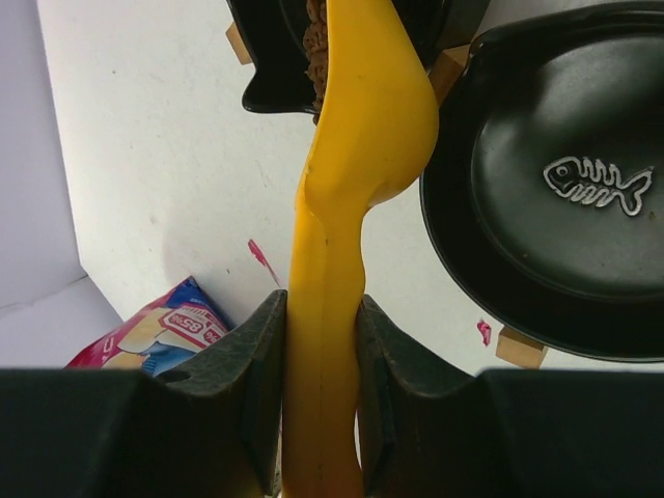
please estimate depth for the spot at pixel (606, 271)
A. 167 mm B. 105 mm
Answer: A
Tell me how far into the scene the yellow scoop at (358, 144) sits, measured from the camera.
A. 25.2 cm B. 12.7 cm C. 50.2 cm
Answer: B
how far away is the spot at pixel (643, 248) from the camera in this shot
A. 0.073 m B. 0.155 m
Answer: B
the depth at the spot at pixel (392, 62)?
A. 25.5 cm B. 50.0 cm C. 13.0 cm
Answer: C
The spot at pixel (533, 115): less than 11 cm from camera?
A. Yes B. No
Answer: B
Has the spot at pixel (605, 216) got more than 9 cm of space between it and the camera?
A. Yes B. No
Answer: A
